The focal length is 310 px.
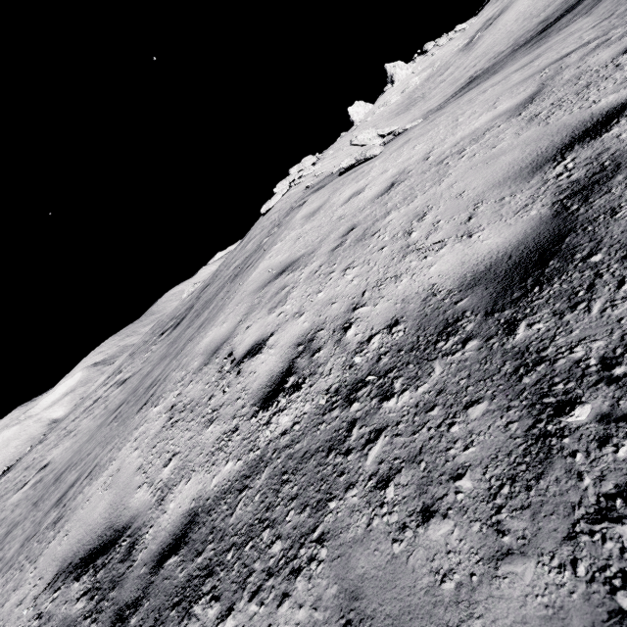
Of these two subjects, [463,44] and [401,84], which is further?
[401,84]

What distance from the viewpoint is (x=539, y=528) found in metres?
0.90

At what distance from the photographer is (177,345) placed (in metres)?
10.3

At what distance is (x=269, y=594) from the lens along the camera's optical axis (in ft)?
4.50

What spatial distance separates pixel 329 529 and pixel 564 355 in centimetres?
126

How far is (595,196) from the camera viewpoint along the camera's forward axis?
2010 millimetres

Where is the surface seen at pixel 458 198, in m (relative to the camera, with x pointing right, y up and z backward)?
(1.49, 1.18, -3.22)

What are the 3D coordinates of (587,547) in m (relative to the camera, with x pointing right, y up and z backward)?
(0.71, -0.60, -0.81)

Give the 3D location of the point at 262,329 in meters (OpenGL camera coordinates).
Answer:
(-0.68, -0.21, -4.16)

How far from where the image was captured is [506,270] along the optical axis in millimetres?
2055

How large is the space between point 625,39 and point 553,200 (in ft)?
12.6

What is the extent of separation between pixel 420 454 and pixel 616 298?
3.47 ft

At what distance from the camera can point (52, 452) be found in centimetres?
1534

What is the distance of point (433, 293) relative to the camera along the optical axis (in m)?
2.43

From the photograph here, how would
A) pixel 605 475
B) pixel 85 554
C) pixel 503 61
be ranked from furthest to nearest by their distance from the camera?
pixel 503 61 > pixel 85 554 > pixel 605 475

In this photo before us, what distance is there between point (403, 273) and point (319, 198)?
5656mm

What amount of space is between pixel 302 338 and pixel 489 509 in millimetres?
2388

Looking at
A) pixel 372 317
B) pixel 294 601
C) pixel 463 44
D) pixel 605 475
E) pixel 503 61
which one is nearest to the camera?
pixel 605 475

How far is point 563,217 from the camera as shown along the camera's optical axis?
2.07m

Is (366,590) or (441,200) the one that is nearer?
(366,590)

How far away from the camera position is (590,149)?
243 centimetres

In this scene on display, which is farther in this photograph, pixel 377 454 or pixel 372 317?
pixel 372 317

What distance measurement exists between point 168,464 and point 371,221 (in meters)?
3.84
